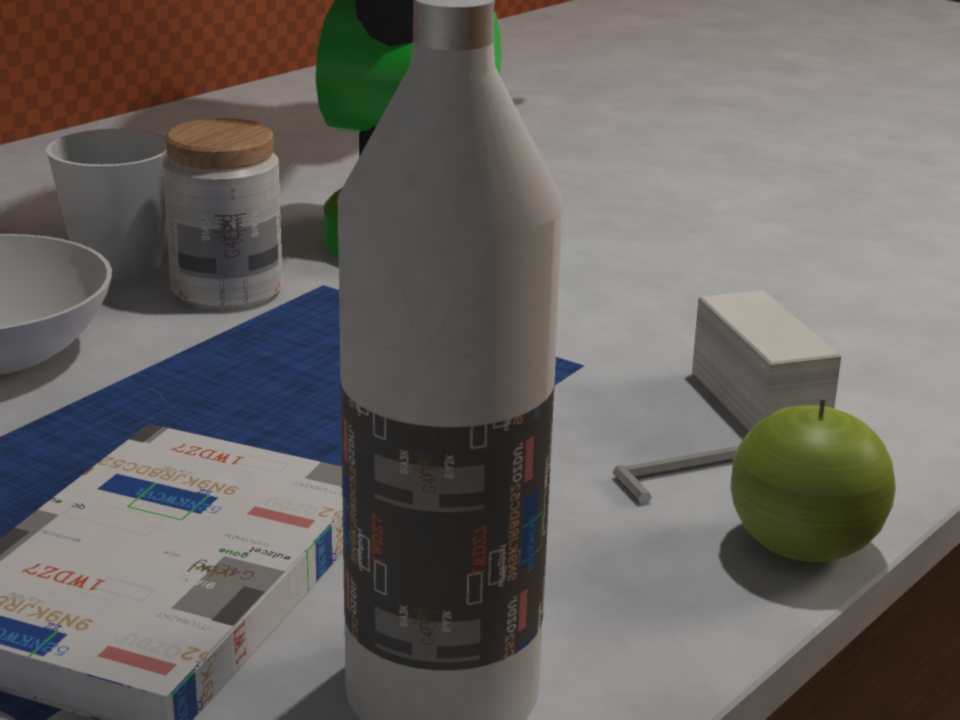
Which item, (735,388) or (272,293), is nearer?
(735,388)

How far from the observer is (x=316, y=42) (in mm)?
1676

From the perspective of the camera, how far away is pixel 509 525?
63.6 centimetres

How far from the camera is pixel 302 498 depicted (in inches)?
31.95

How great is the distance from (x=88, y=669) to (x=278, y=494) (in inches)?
6.50

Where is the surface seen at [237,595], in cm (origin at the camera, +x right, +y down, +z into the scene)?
(-11.3, 11.0, 73.0)

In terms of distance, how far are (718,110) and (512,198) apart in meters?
1.027

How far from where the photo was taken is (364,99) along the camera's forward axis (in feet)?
3.672

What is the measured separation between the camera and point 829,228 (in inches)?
49.81

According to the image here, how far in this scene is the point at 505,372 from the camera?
1.980 ft

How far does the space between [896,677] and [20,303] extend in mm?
1283

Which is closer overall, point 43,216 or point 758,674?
point 758,674

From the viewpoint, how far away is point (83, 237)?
1.119 metres

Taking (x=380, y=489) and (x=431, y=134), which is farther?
(x=380, y=489)

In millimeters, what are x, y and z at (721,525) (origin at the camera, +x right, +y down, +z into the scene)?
(130, 89, 844)

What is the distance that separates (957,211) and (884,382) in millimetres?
359

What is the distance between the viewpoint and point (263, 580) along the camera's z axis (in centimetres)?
74.2
